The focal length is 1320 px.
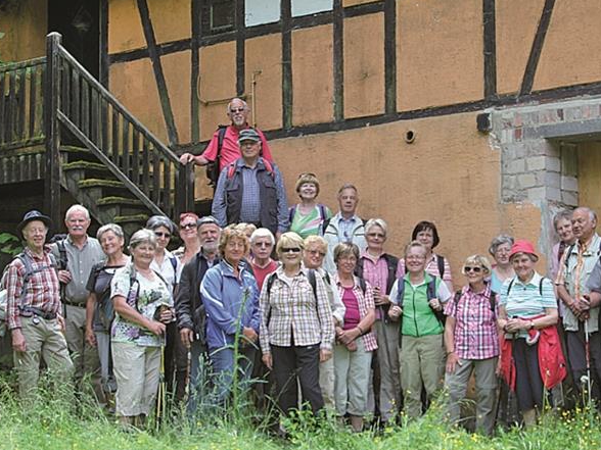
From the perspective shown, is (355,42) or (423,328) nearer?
(423,328)

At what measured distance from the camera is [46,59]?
12.6 meters

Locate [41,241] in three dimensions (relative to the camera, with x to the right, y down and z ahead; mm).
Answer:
(-1959, 124, 10046)

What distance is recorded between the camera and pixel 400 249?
477 inches

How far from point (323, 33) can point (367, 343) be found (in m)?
3.91

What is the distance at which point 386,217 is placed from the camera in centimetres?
1222

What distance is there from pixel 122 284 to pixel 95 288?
2.61 ft

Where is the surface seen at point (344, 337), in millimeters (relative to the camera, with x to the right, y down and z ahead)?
(334, 843, 9915)

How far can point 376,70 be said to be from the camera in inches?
489

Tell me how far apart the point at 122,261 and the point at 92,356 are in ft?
2.91

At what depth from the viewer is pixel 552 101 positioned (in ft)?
37.2

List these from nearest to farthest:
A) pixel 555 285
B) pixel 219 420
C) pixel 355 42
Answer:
pixel 219 420
pixel 555 285
pixel 355 42

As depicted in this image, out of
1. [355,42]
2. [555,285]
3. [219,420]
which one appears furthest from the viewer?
[355,42]

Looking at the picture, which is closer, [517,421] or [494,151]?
[517,421]

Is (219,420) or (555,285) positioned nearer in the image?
(219,420)

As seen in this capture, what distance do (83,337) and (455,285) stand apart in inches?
133

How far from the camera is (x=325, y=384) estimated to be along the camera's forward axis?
32.1ft

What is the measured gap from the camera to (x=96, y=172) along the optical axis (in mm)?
12651

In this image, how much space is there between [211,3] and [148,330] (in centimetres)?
528

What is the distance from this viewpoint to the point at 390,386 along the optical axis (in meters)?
10.4

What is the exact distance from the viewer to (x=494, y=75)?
460 inches

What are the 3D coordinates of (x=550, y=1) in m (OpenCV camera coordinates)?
(2.15, -1.93, 11.33)

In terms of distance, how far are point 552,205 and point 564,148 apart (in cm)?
55
